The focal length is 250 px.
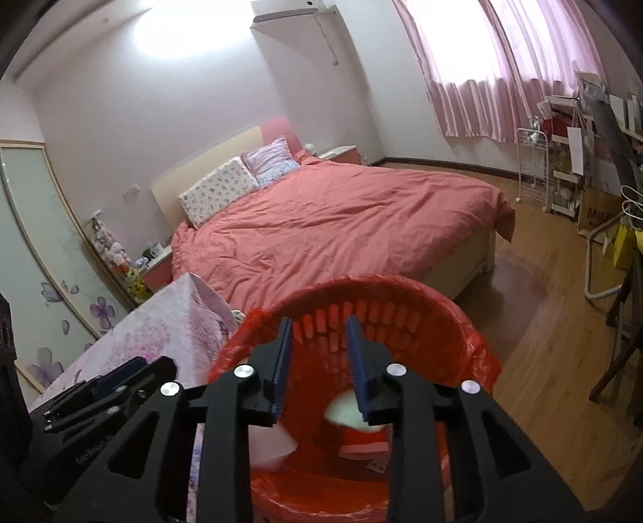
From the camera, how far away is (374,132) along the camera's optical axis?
273.5 cm

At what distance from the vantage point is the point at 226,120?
192.6 cm

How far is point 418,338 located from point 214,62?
2.681m

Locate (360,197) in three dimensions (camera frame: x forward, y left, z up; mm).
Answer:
(1118, -181, 303)

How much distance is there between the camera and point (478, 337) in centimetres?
17.0

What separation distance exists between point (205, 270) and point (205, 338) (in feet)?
2.757

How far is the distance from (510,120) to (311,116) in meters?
1.952

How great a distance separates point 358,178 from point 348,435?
129.0cm

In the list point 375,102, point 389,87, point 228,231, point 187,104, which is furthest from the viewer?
point 375,102

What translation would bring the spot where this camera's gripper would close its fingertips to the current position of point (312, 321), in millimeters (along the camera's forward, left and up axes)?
(195, 13, -41)

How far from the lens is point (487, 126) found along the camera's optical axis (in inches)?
59.99

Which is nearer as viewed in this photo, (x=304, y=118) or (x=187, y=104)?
(x=187, y=104)

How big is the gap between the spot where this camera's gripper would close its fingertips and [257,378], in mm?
56

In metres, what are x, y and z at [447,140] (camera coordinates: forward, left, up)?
(2.039, -1.260, 1.230)

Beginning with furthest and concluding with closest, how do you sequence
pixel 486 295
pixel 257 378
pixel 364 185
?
pixel 364 185 > pixel 486 295 > pixel 257 378

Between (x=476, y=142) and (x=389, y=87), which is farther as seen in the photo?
(x=389, y=87)

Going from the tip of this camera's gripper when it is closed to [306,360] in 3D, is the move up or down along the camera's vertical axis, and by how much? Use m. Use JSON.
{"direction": "down", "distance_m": 0.092}

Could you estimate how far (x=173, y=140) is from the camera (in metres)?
1.751

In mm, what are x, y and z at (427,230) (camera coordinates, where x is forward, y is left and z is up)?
(730, -334, 103)

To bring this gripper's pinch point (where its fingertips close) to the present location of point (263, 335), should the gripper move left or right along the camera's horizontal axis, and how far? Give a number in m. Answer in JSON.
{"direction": "left", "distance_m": 0.071}

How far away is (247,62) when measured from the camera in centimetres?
177.2

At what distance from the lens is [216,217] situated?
1.825m

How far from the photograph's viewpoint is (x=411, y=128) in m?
2.319

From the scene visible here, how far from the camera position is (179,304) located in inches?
15.45

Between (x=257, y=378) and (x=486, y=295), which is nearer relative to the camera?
(x=257, y=378)

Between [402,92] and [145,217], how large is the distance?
9.391 ft

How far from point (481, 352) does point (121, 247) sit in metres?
2.531
